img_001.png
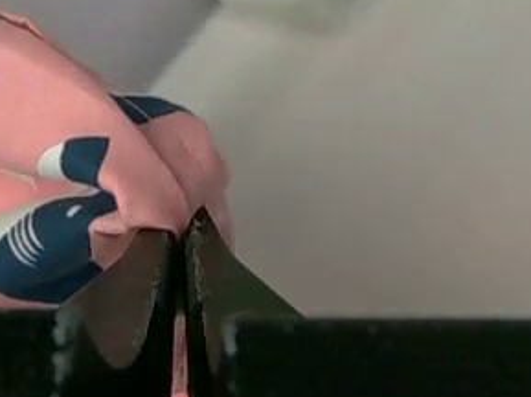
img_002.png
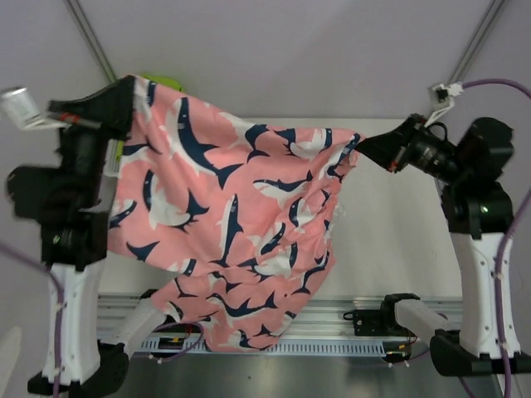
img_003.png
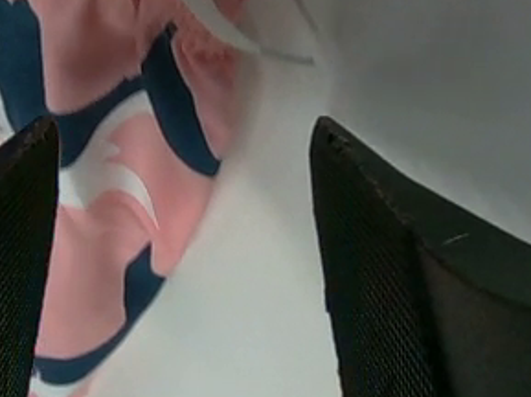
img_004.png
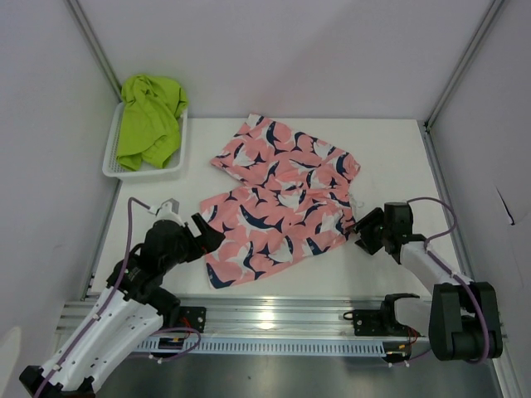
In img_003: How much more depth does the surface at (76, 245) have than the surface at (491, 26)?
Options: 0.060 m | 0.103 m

0.060 m

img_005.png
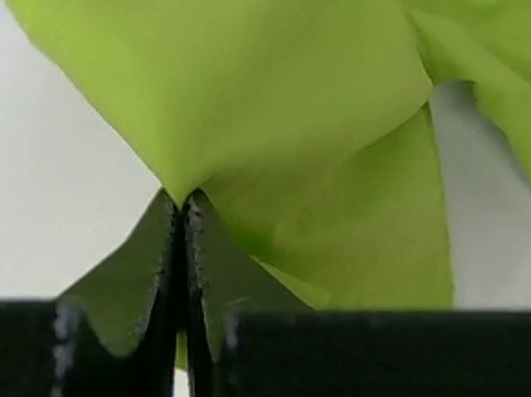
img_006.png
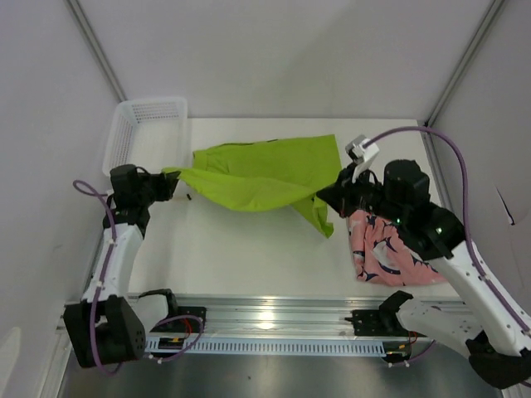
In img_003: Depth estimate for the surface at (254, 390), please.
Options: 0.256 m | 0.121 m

0.256 m

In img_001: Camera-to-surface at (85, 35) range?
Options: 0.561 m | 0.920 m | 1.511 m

0.920 m

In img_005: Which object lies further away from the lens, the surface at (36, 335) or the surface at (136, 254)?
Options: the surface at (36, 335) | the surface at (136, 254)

the surface at (136, 254)

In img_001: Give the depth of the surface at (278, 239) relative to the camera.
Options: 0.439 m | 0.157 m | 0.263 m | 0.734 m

0.734 m

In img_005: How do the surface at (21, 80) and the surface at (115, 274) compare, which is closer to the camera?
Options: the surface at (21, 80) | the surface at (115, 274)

the surface at (115, 274)

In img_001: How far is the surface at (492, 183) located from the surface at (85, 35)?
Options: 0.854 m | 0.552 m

0.552 m

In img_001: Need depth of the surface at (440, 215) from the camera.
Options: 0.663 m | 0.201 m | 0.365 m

0.663 m

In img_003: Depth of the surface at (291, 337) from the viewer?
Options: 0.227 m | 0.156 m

0.227 m

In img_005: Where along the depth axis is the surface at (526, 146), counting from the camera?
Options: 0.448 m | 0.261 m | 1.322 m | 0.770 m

0.448 m

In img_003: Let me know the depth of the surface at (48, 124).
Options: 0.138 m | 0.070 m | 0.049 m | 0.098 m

0.138 m

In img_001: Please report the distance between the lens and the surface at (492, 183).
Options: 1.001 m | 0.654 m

0.654 m

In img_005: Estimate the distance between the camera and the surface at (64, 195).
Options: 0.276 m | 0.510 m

0.510 m

